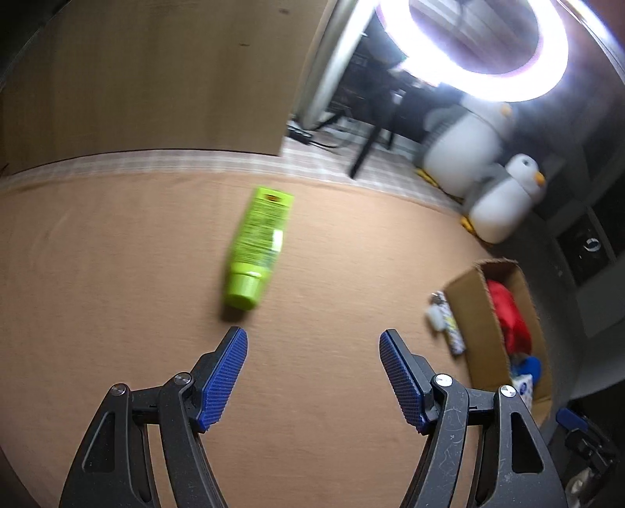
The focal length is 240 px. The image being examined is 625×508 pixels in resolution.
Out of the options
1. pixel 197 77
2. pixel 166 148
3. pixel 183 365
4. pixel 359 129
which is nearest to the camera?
pixel 183 365

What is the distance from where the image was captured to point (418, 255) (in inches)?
12.25

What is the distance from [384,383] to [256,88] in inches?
14.40

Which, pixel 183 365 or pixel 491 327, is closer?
pixel 183 365

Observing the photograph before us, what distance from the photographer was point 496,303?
0.856 ft

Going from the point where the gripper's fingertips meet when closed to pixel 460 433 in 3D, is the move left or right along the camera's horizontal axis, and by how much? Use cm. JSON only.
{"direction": "right", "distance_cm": 4.3}

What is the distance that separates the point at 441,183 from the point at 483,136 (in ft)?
0.473

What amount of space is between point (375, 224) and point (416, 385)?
0.857 ft

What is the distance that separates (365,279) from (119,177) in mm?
332

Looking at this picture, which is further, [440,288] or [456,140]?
[456,140]

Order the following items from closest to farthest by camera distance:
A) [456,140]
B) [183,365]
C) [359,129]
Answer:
[183,365]
[456,140]
[359,129]

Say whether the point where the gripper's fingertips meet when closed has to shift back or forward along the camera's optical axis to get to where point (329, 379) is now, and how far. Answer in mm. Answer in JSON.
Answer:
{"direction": "forward", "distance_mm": 62}

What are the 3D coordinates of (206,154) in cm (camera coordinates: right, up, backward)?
(-14.7, 15.4, -28.1)

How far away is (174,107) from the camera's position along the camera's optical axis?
22.2cm

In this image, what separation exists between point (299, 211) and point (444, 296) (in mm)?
221

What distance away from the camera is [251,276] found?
0.622ft

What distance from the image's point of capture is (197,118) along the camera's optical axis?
24.5 centimetres

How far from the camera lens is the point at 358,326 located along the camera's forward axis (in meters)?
0.227

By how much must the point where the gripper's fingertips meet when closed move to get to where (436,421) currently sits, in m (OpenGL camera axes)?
(0.038, -0.013, 0.074)

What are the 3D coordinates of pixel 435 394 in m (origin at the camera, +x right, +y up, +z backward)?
(0.043, -0.045, -0.068)

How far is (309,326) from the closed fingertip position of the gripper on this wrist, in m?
0.083

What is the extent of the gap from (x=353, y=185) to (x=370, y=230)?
8.4 cm

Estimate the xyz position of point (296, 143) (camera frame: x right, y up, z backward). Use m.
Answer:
(-0.029, 0.201, -0.358)

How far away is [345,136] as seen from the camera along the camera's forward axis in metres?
0.422

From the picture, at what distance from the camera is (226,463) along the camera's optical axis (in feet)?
0.423

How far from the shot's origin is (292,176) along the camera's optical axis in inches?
12.19

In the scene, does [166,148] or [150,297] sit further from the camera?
[166,148]
